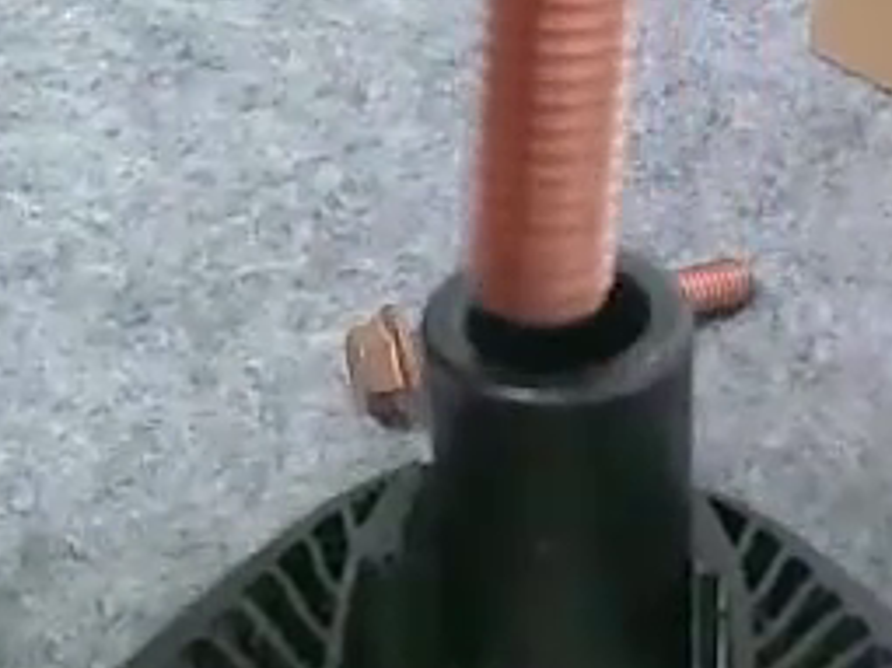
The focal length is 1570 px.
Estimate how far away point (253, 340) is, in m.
0.283
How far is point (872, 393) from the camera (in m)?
0.287
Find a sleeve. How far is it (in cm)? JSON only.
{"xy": [550, 543], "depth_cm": 11.4}
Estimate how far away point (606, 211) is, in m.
0.106
